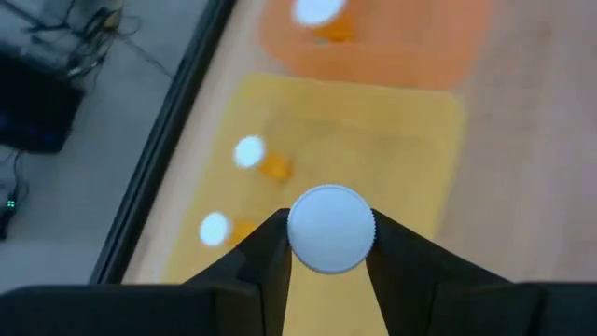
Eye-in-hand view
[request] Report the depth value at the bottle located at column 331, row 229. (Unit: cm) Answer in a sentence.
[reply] From the lens, the bottle located at column 331, row 229 is about 8.9cm away.
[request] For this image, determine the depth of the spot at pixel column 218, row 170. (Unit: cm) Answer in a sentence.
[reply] From the lens, the spot at pixel column 218, row 170 is about 32.6cm away.
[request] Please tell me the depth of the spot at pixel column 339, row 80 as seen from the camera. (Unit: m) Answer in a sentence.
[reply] From where the picture was taken, the spot at pixel column 339, row 80 is about 0.295m away.
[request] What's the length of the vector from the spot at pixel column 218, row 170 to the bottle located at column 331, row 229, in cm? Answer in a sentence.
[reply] The distance separating the spot at pixel column 218, row 170 and the bottle located at column 331, row 229 is roughly 25.7cm.
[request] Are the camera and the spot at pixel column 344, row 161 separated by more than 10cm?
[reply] Yes.
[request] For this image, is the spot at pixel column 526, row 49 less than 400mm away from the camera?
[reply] Yes.
